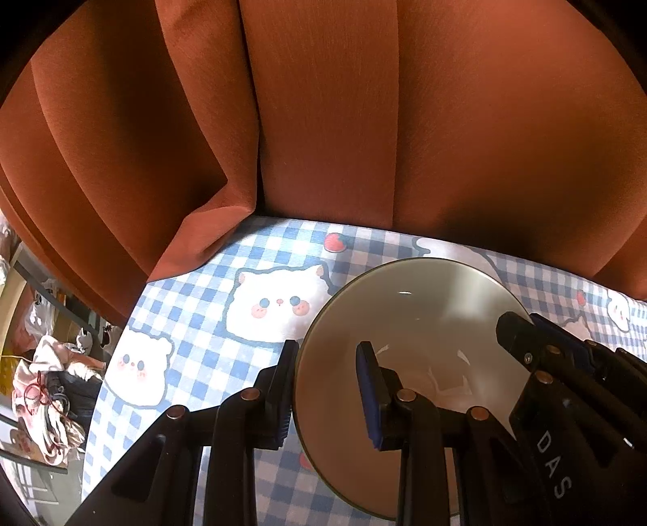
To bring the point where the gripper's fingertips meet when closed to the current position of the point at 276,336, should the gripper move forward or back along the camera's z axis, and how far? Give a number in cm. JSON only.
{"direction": "forward", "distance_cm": 6.9}

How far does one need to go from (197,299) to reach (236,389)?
98mm

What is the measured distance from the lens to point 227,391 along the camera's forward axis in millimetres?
173

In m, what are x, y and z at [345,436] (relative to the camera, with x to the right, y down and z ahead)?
(0.009, 0.075, 0.105)

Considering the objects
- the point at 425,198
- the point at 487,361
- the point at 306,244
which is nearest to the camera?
the point at 487,361

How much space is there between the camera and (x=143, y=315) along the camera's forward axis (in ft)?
0.692

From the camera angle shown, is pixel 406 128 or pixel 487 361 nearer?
pixel 487 361

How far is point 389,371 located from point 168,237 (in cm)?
32.0

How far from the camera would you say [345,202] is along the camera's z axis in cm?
23.1

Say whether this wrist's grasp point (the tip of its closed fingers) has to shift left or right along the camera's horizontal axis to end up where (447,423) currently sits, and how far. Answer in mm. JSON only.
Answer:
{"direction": "right", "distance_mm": 40}

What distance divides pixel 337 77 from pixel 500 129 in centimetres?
12.5

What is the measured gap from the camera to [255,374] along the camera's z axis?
18.1 cm

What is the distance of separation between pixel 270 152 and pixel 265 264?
10.8 centimetres

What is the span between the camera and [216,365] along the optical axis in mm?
185

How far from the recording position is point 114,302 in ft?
1.448

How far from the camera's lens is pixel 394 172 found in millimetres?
191

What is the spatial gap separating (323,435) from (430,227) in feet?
0.740

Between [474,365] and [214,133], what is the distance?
22.2cm

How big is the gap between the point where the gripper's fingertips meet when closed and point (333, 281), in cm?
10.2

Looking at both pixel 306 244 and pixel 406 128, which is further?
pixel 306 244

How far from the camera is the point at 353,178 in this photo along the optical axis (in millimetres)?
201

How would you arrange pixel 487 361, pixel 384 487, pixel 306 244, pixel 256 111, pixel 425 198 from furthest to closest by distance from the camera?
pixel 306 244 → pixel 425 198 → pixel 256 111 → pixel 487 361 → pixel 384 487

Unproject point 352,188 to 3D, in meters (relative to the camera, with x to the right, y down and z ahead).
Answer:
(0.024, -0.085, 0.212)

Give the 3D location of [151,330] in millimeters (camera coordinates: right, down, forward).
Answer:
(-176, 48, 202)

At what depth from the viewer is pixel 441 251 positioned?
0.791 ft

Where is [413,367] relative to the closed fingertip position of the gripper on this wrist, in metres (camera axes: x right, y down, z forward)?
(0.053, 0.016, 0.007)

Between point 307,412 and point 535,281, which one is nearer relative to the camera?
point 307,412
